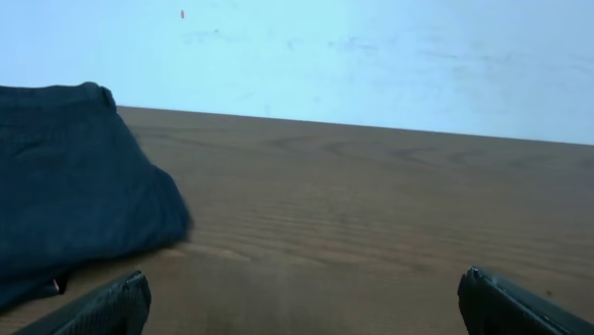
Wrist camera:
What's the range from the camera to pixel x=398, y=235? I need it in centimeters. Return JSON.
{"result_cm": 36.6}

What's the range from the camera to pixel x=104, y=172? I need it in centimeters. Return JSON.
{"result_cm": 31.1}

What's the range from the camera to pixel x=532, y=246? I need it in centimeters. Return JSON.
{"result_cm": 36.4}

